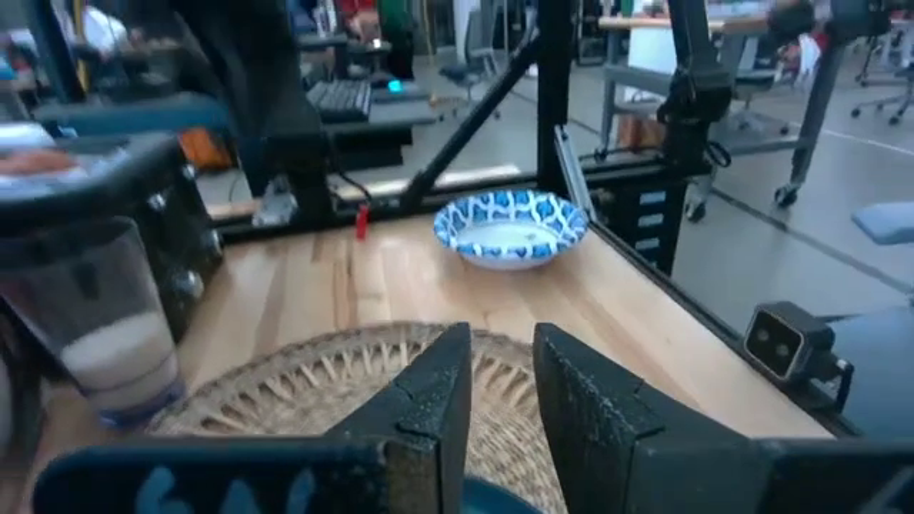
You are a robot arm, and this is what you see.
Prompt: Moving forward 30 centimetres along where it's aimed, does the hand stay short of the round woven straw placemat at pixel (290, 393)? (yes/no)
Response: no

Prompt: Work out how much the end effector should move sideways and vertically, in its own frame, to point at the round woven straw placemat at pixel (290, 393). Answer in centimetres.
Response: left 14.7 centimetres / down 16.9 centimetres

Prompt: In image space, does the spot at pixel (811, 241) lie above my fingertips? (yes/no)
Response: yes

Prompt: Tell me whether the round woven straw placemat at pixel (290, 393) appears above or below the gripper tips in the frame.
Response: below

